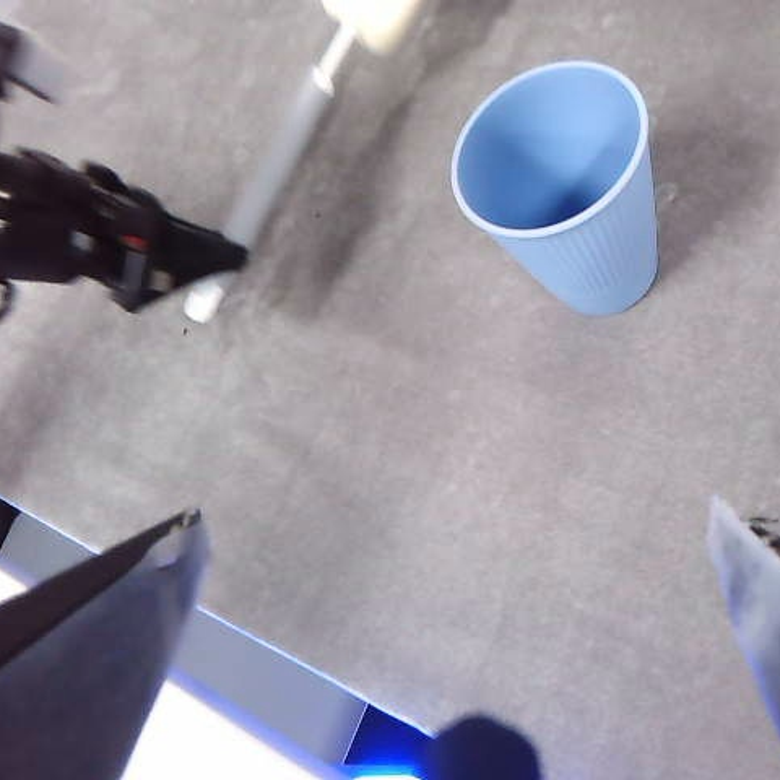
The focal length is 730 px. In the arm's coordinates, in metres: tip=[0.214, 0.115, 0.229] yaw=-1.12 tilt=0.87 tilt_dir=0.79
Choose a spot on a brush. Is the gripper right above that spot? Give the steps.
Brush: pixel (283, 156)
Where the gripper would land: (647, 648)
Error right in the picture ≈ -0.220 m
Error up in the picture ≈ 0.332 m
Picture right, in the arm's axes = (cos(yaw), sin(yaw)) = (cos(-1.12), sin(-1.12)) = (0.436, -0.900)
Picture up, in the arm's axes = (-sin(yaw), cos(yaw)) = (0.900, 0.436)
Move = error right · picture right + error up · picture up = -0.220 · (0.436, -0.900) + 0.332 · (0.900, 0.436) = (0.203, 0.343) m
Target = tip + move = (0.214, 0.115) + (0.203, 0.343) = (0.417, 0.458) m
Length of the move = √(0.203² + 0.343²) = 0.399 m
Lined up (within 0.02 m)? 0.399 ≥ 0.02, so no
